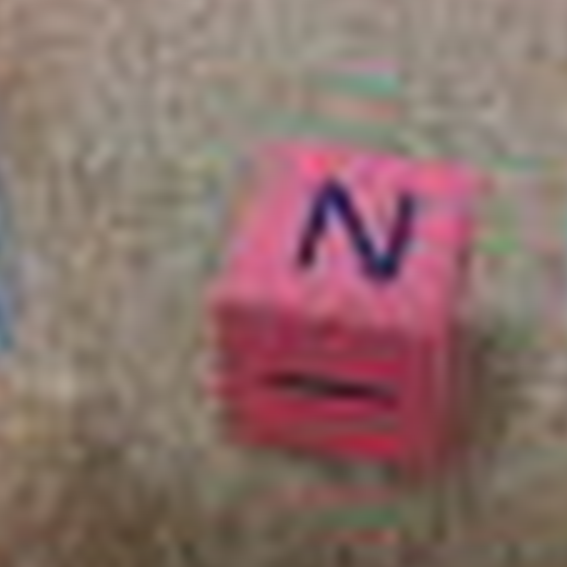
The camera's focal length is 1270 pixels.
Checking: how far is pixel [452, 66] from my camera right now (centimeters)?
26.6 centimeters
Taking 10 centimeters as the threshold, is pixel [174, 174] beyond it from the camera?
yes
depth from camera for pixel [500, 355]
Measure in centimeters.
21.5 centimeters
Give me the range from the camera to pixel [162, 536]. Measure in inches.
7.6 inches
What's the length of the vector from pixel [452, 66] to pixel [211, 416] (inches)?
4.0 inches
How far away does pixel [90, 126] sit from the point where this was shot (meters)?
0.254 meters
